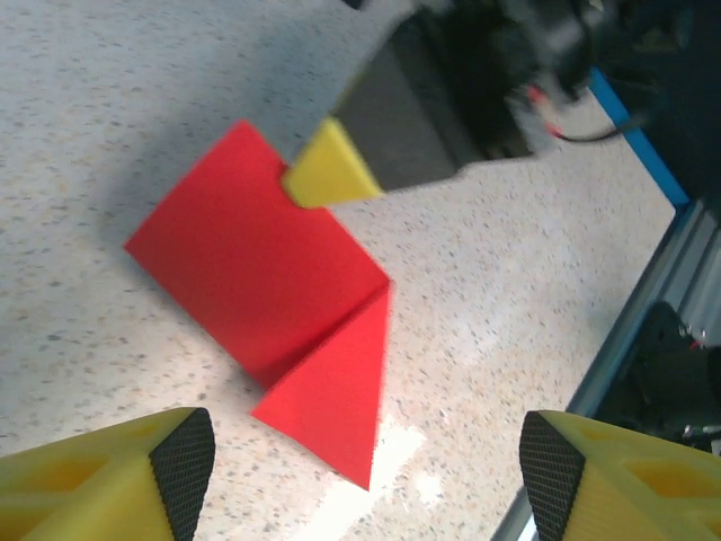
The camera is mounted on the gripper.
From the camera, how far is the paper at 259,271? about 19.6 centimetres
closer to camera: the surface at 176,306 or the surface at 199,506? the surface at 199,506
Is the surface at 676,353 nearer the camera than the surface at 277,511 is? no
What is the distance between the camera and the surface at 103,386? about 20.9 centimetres
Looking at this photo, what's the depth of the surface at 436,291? about 32.1 centimetres
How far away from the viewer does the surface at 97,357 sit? about 21.2 centimetres
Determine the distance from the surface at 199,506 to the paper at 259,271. about 11.9 centimetres
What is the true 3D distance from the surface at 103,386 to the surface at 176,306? about 5.1 centimetres
